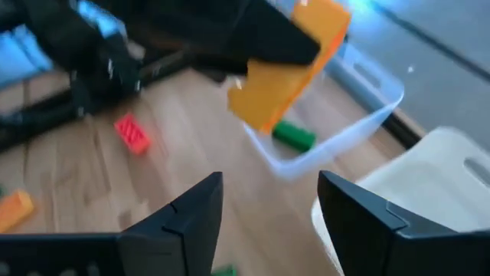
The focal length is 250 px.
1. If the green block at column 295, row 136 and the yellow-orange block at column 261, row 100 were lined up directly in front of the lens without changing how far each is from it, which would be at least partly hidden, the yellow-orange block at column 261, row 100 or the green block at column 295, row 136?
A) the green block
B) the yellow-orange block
A) the green block
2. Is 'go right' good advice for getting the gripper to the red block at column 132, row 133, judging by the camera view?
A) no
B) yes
A) no
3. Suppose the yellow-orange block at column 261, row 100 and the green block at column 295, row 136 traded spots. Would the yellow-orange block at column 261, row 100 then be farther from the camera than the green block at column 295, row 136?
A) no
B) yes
B) yes
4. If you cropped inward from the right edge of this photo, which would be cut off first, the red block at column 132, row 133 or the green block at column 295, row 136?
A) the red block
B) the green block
B) the green block
